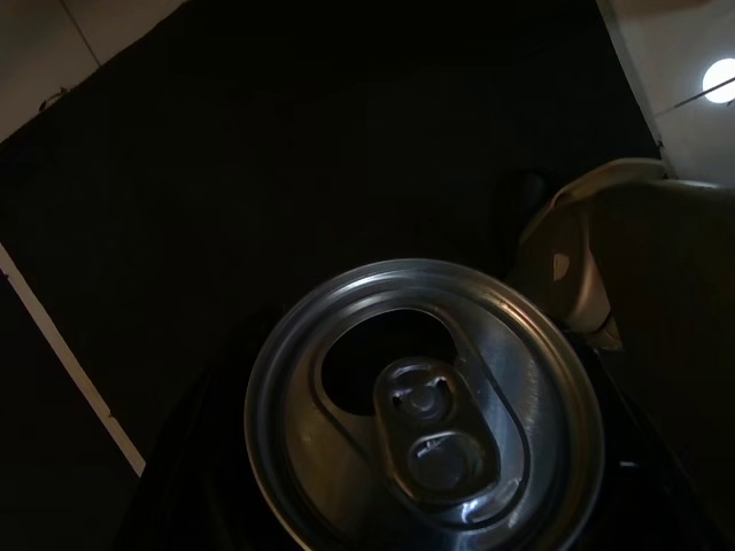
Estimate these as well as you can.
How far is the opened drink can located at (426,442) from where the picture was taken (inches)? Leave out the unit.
2.6

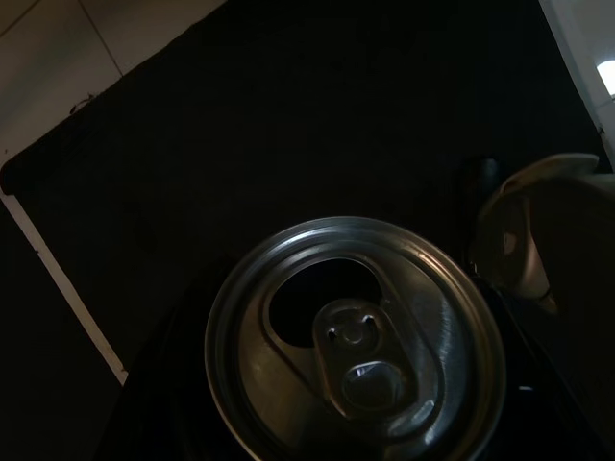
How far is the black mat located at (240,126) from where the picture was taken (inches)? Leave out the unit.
23.3

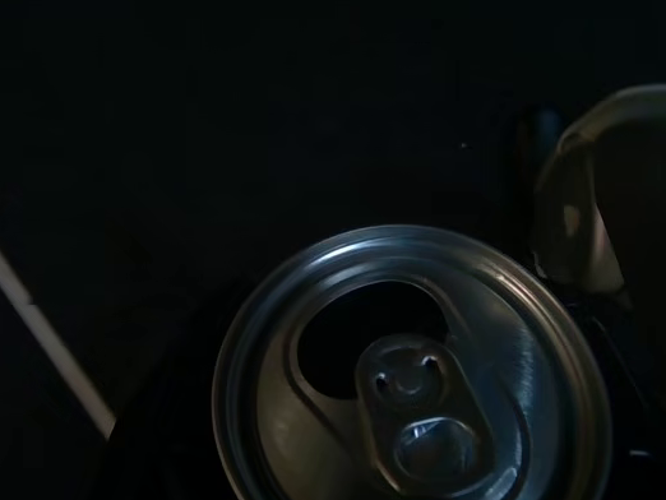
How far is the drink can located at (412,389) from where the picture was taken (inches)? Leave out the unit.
2.7

